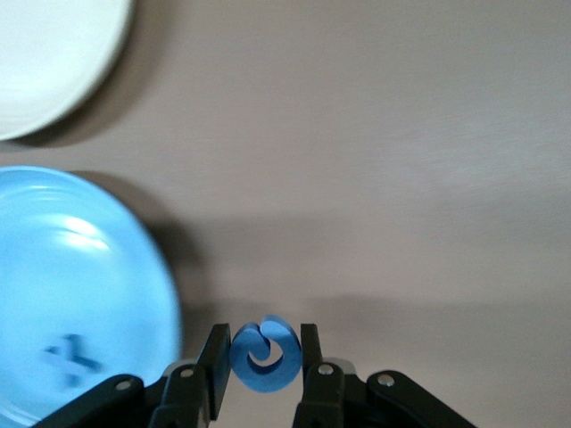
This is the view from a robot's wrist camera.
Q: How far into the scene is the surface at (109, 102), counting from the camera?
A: Approx. 228 mm.
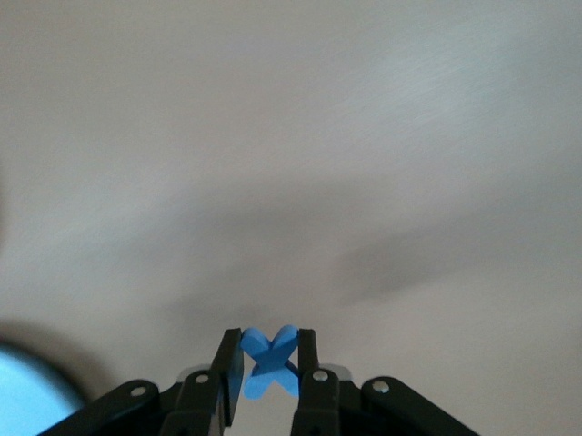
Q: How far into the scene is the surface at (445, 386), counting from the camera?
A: Approx. 232 mm.
